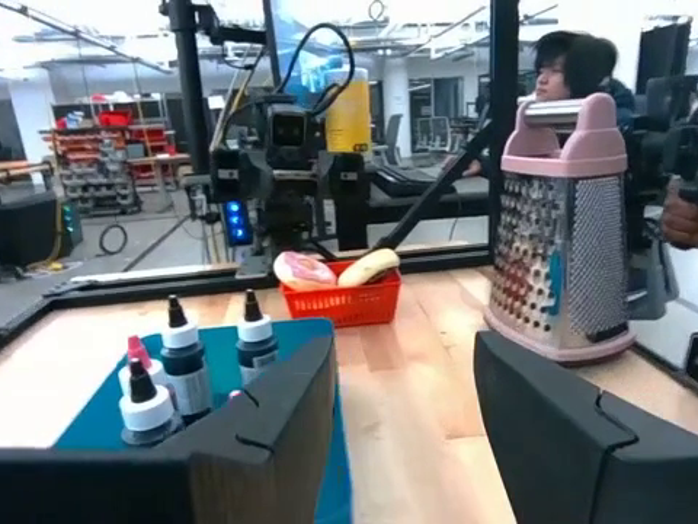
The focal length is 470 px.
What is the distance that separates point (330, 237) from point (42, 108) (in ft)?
15.725

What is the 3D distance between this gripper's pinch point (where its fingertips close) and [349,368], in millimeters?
397

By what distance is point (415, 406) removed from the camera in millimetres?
422

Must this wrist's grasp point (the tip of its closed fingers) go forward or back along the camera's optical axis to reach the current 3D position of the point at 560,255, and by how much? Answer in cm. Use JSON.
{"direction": "forward", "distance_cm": 32.9}

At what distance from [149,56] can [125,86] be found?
0.382 meters

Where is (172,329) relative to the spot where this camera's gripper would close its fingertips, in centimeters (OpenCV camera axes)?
(-15.7, 3.5, 27.6)

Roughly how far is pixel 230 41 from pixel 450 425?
111.2 cm

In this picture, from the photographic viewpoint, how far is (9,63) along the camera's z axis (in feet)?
14.705

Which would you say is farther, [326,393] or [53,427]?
[53,427]

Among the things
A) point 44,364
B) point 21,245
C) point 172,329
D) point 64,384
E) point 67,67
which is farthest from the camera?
point 67,67

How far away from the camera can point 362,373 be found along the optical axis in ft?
1.584

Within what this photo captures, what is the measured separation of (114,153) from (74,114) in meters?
0.490

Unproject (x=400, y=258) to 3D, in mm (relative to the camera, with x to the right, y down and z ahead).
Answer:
(90, -6, 818)

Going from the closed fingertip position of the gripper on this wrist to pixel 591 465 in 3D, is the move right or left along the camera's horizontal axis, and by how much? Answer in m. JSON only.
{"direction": "right", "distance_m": 0.019}

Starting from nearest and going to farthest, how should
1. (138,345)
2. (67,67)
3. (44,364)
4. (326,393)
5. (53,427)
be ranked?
(326,393)
(138,345)
(53,427)
(44,364)
(67,67)

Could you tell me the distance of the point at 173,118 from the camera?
4.949 metres

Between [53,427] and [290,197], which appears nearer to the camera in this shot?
[53,427]

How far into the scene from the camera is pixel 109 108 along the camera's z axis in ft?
15.668

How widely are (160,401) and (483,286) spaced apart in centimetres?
52.4

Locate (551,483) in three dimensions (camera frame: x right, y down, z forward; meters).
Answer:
(0.032, 0.034, 0.071)

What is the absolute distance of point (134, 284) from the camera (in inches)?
31.30

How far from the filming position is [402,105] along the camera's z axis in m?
4.383

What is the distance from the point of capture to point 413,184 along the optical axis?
1.117 meters

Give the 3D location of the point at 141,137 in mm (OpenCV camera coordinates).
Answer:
(-2135, -1282, 4923)

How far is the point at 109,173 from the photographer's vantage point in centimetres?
494.7

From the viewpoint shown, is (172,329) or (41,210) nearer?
(172,329)

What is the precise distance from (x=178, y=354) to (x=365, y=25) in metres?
4.292
